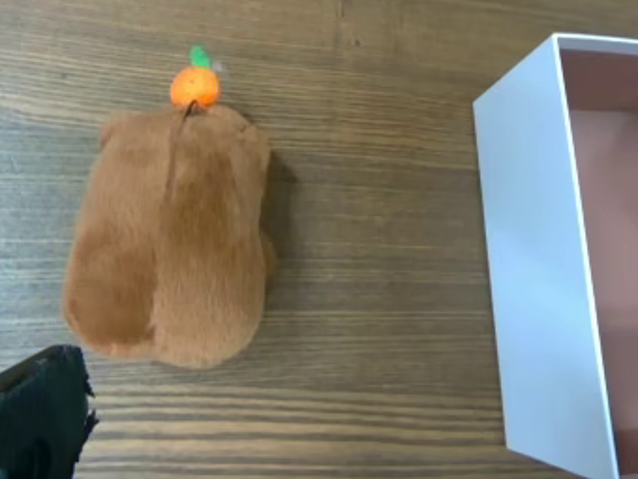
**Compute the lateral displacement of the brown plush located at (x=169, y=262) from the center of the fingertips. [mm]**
left 74

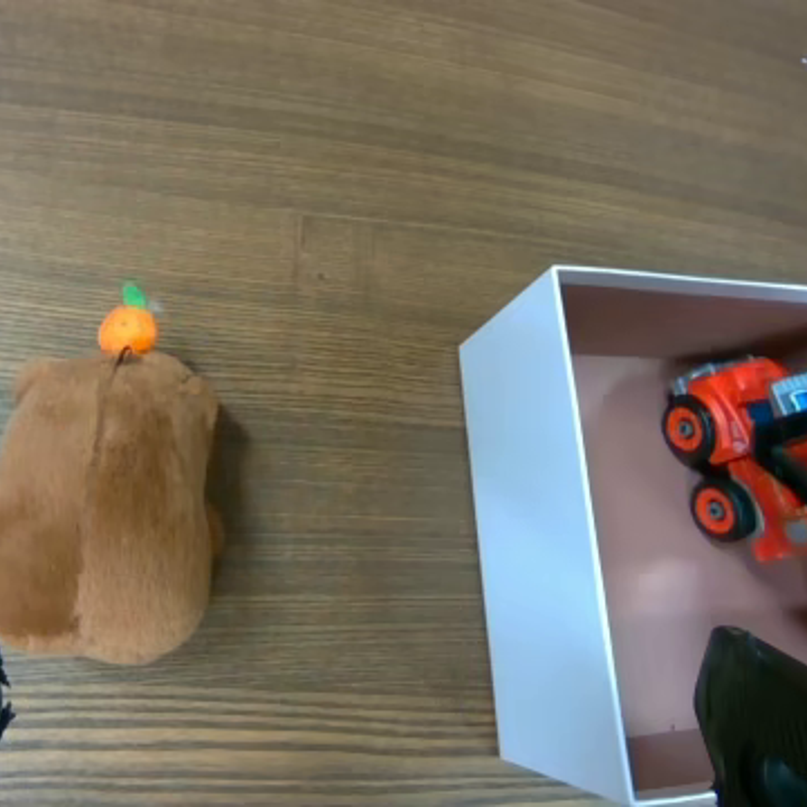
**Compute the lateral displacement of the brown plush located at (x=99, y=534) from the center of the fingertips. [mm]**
left 74

